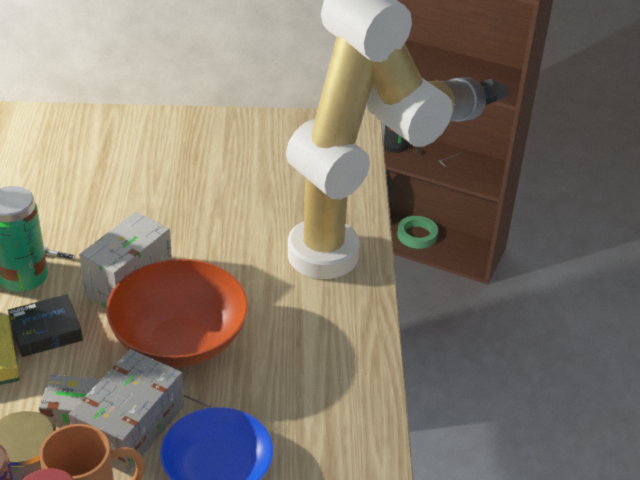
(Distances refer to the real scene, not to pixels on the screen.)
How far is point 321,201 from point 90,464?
0.480 metres

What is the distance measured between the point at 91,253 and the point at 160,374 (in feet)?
0.761

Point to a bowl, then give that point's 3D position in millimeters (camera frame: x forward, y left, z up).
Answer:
(177, 311), at (1569, 196, -98)

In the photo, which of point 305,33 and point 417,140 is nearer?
point 417,140

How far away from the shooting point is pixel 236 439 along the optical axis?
140.4 centimetres

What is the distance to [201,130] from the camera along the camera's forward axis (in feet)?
6.238

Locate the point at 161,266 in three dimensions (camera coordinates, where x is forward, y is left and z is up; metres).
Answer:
(1.562, 0.217, -0.036)

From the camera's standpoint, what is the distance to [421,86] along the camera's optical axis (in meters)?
1.492

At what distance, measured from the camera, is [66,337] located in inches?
59.51

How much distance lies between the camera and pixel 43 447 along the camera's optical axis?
1256 mm

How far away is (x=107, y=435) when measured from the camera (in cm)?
133.4

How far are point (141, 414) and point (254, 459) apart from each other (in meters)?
0.147

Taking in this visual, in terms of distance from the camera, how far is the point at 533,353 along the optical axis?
276.6 centimetres

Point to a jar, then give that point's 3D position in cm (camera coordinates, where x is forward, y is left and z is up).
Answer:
(20, 241), at (153.1, 40.2, -0.2)

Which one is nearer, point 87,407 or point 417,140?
point 87,407

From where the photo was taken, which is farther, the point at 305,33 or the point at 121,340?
the point at 305,33

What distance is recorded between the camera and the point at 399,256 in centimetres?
301.6

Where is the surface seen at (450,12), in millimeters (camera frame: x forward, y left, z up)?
(2695, -309, 538)

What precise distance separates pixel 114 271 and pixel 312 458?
1.208 feet
